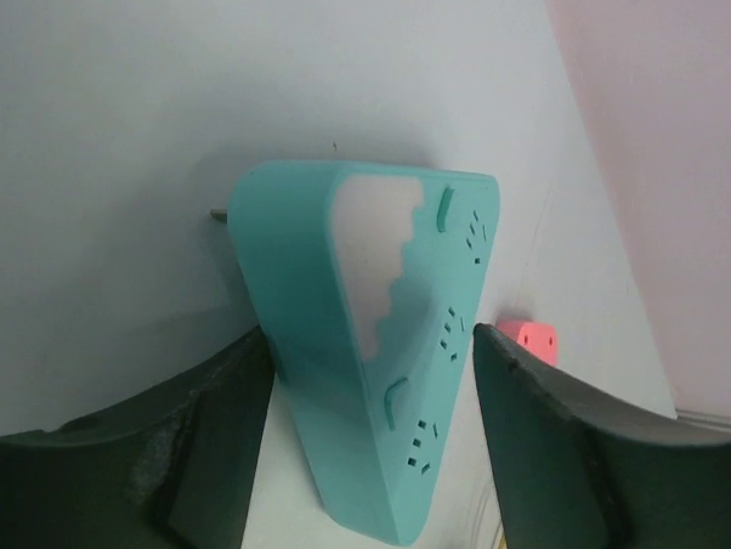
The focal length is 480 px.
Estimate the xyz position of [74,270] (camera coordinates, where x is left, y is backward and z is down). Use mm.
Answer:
(70, -115, -1)

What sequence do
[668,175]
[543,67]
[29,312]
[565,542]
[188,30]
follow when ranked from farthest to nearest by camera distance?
1. [668,175]
2. [543,67]
3. [188,30]
4. [29,312]
5. [565,542]

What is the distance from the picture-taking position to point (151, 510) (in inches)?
2.80

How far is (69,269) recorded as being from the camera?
114 mm

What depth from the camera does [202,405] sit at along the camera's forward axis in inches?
3.61

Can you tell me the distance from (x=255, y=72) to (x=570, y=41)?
315 mm

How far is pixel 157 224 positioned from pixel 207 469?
2.70 inches

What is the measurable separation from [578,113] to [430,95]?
0.24m

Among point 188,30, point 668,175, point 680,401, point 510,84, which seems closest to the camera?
point 188,30

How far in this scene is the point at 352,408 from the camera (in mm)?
129

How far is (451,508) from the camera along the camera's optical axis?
0.24 m

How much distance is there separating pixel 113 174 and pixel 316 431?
9.1cm

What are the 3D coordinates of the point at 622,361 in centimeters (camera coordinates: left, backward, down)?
(-28.0, -50.5, 9.5)

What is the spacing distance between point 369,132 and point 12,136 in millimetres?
124

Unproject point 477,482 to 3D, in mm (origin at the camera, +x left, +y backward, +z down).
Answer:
(-63, -260, 116)

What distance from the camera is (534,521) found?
90 millimetres

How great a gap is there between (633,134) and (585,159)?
4.7 centimetres

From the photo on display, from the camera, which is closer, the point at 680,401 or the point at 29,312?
the point at 29,312

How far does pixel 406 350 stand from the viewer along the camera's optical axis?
0.14 meters

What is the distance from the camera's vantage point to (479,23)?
271 millimetres

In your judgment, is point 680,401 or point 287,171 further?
point 680,401

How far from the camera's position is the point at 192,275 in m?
0.14

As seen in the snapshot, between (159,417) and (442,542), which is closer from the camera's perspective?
(159,417)
